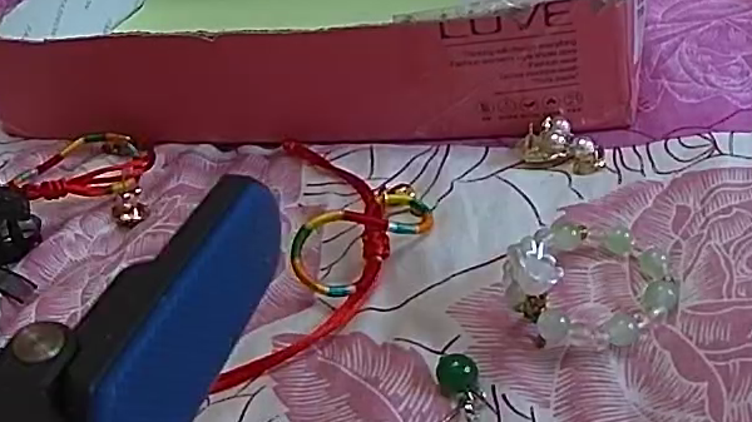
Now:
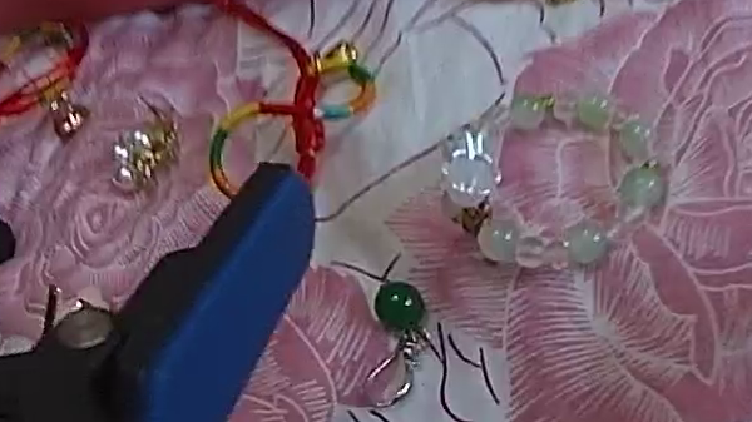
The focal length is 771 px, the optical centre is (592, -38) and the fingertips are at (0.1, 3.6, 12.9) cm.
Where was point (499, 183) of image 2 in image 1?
[558, 278]
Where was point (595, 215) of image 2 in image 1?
[622, 315]
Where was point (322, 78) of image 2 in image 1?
[386, 208]
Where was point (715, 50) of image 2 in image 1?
[711, 205]
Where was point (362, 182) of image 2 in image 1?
[425, 283]
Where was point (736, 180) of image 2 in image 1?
[732, 288]
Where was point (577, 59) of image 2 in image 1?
[600, 212]
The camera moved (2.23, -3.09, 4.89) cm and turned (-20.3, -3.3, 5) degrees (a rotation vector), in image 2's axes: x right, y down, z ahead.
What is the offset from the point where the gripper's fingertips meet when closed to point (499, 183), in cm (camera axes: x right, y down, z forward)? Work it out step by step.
Match in image 1: (558, 278)
Lens distortion: too large to triangulate
Depth ~ 15.6 cm
Right of the camera = (x - centre x) * depth / focal length = (499 - 592) * 15.6 / 771 = -1.9 cm
Down from the camera = (y - centre y) * depth / focal length = (183 - (-38)) * 15.6 / 771 = 4.5 cm
From the fingertips = (right, down, depth) - fingertips = (-1.9, 4.5, 15.6) - (0.1, 3.6, 12.9) = (-2.0, 0.9, 2.7) cm
Between the fingers? no
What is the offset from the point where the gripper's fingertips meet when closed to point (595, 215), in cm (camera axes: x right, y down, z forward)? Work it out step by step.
Match in image 1: (622, 315)
Lens distortion: too large to triangulate
Depth ~ 14.5 cm
Right of the camera = (x - centre x) * depth / focal length = (595 - 592) * 14.5 / 771 = 0.1 cm
Down from the camera = (y - centre y) * depth / focal length = (215 - (-38)) * 14.5 / 771 = 4.8 cm
From the fingertips = (right, down, depth) - fingertips = (0.1, 4.8, 14.5) - (0.1, 3.6, 12.9) = (0.0, 1.2, 1.6) cm
Between the fingers? maybe
